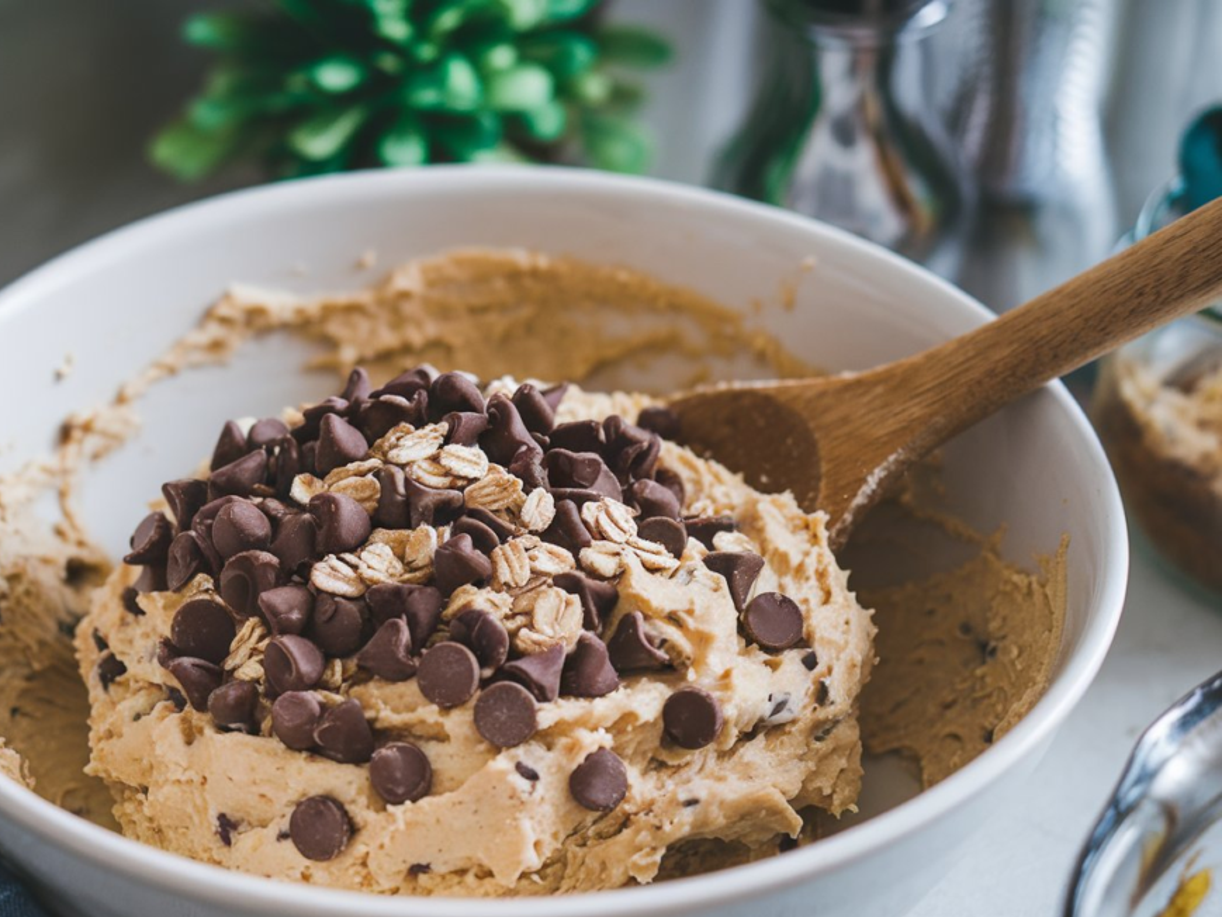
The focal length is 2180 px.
Which is further off, the bowl rim or the pile of chocolate chips?
the pile of chocolate chips

Which is further off, the spot at pixel (x=369, y=97) or the spot at pixel (x=1098, y=747)?
the spot at pixel (x=369, y=97)

In this photo, does the spot at pixel (x=639, y=305) lie less than 120 cm from the point the shot was taken from? Answer yes or no.
yes

depth of the spot at pixel (x=785, y=469)
50.1 cm

